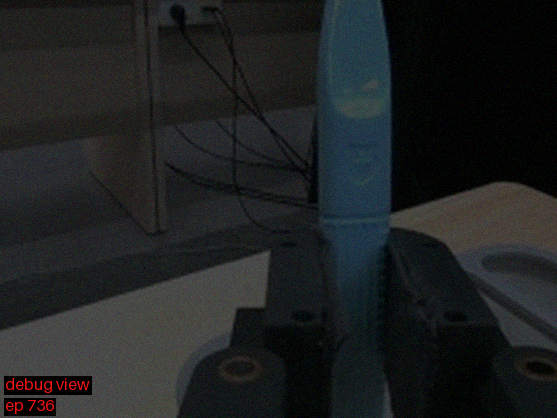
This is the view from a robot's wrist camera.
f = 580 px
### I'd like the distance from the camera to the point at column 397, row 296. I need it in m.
0.09

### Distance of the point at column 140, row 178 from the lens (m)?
1.70

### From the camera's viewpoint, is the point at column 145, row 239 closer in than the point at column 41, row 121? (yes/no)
no

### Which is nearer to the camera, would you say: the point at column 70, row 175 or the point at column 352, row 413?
point at column 352, row 413

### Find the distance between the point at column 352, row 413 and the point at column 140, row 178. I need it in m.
1.65

